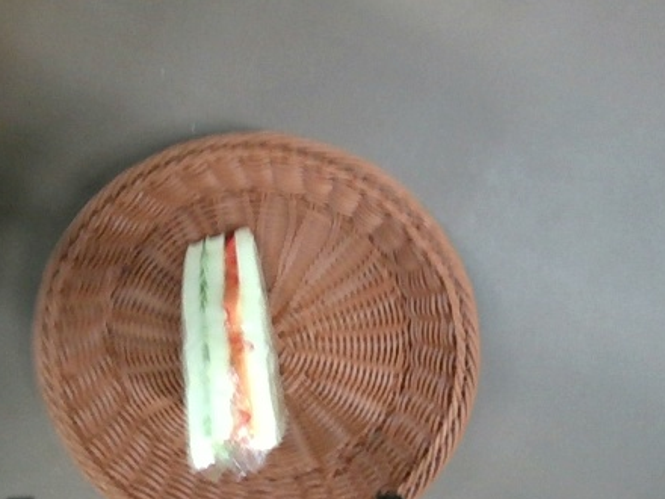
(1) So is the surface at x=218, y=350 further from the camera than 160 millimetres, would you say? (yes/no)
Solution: Yes.
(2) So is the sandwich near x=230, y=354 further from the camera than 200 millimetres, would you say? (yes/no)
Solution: Yes.
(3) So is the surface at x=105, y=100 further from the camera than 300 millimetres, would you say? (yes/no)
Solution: Yes.
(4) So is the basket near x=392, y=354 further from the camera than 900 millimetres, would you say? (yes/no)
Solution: No.
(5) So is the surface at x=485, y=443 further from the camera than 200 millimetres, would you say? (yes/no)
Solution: Yes.
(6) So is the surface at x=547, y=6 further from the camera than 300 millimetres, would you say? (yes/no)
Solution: Yes.
